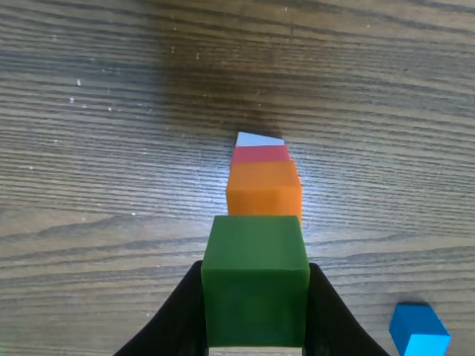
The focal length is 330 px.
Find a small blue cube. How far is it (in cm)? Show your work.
Position in the image: (419, 327)
Edge pixels: (389, 329), (445, 329)
Span in the image = 445 - 389 = 56 px
Real span ≈ 3.6 cm
Distance from the camera = focal length · real span / span in the image = 330 · 3.6 / 56 = 21.2 cm
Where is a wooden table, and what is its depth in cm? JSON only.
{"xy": [57, 118], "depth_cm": 17.9}
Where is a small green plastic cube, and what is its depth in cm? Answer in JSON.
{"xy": [255, 272], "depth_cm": 8.0}
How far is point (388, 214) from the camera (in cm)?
20.0
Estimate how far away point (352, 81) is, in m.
0.170
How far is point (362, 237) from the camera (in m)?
0.206
